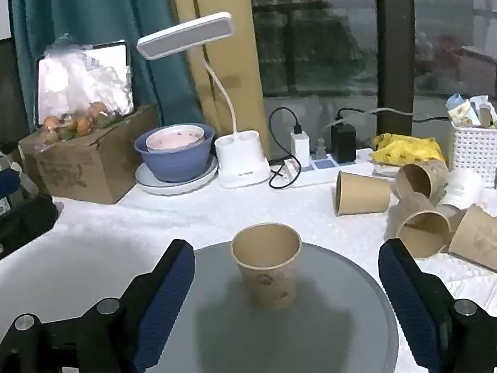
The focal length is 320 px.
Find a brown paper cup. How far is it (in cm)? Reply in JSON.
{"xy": [360, 194], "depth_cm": 46.3}
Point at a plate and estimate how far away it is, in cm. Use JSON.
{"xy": [146, 177], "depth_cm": 59.2}
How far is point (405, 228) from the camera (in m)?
0.43
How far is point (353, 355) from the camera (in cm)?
26.3
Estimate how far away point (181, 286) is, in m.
0.10
